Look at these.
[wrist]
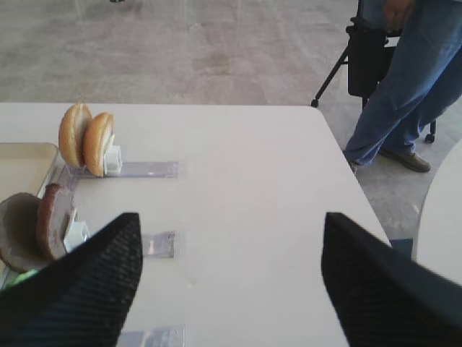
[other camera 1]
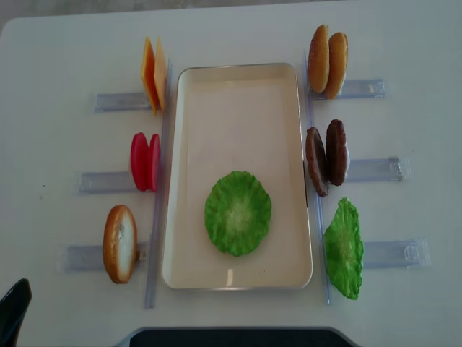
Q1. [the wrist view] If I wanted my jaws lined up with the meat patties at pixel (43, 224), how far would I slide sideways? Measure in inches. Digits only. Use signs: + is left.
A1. +7.5

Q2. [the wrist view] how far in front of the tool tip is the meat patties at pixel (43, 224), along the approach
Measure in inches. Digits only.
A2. 8.2

